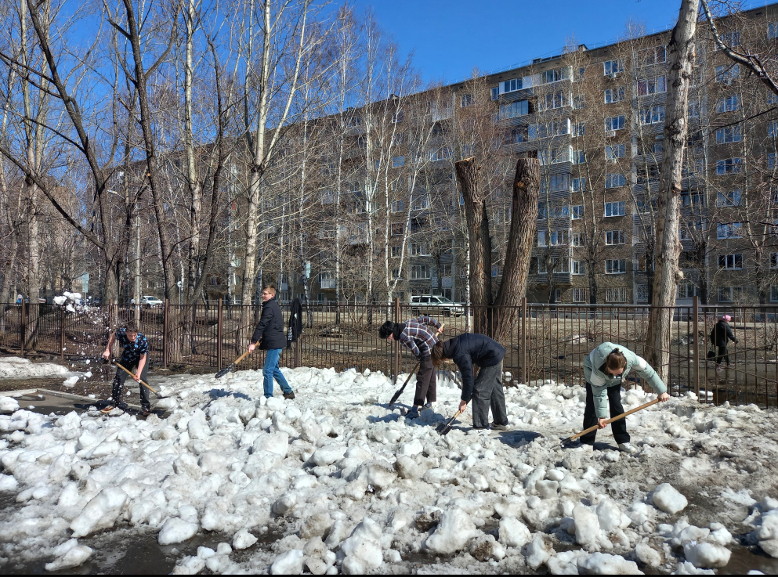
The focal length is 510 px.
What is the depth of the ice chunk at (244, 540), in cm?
363.6
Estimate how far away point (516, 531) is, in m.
3.602
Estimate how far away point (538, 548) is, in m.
3.396
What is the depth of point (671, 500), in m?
4.035
